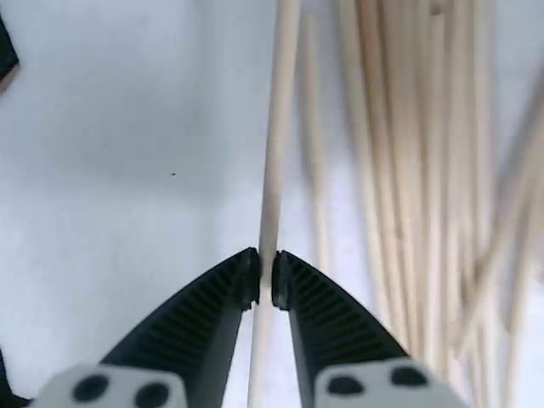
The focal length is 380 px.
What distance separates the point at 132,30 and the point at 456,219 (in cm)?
15.2

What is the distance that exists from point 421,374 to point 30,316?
171 millimetres

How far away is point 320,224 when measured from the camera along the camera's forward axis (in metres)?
0.17

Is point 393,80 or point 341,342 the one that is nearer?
point 341,342

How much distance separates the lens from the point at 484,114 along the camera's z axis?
156mm

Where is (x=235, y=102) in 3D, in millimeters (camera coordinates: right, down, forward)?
(-12, -38, 153)

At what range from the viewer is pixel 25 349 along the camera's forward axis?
18.1cm

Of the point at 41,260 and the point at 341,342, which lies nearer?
the point at 341,342

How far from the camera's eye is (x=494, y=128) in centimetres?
15.9

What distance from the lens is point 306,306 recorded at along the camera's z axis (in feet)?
0.34

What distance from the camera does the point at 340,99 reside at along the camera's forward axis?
155 millimetres

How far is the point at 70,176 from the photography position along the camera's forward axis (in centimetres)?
15.7

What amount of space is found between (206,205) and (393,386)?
0.11 meters

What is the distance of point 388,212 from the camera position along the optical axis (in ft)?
0.55

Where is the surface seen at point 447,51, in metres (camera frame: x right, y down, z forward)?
(0.069, -0.056, 0.148)

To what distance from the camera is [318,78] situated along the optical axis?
0.15m

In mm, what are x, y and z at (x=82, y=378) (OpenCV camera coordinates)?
(-35, 34, 74)

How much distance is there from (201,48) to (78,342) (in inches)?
5.66

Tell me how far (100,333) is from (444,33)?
19.4cm

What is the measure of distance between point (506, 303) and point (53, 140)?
21.5 centimetres
